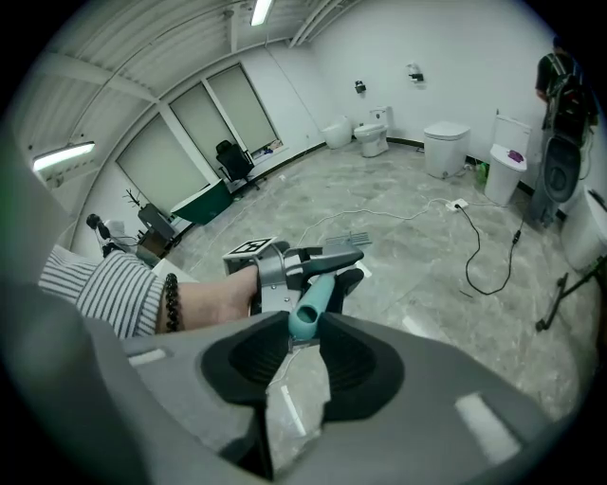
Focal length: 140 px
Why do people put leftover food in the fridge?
The cold slows the growth of bacteria, so the food keeps for longer.
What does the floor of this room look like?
The floor is grey and shiny with a marble-like pattern.
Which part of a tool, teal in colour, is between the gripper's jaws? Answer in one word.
Handle
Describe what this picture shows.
A gripper holds a teal handle in a white-walled room with several toilets along the wall, an office chair by the windows and a person wearing a backpack on the right.
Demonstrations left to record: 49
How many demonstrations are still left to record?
There are 49 demonstrations left to record.
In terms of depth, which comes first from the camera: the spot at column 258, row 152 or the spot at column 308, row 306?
the spot at column 308, row 306
